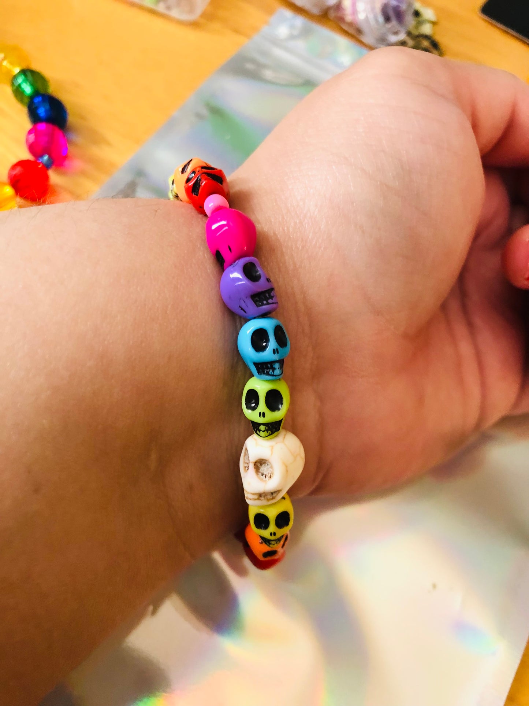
* **viewer distance to the pink skull bead at (x=230, y=236):** 13.1cm.
* **the green skull bead at (x=266, y=405) depth estimate:** 12.7cm.
* **the beaded bracelet at (x=259, y=355) camera depth:** 12.5cm.
* **the purple skull bead at (x=248, y=289)-the spot at (x=345, y=537) closer to camera:** The purple skull bead at (x=248, y=289).
* **sensor-to-blue skull bead at (x=264, y=347) distance:** 12.6cm.
* **line length the white skull bead at (x=270, y=466) to the purple skull bead at (x=248, y=289):** 3.0cm.
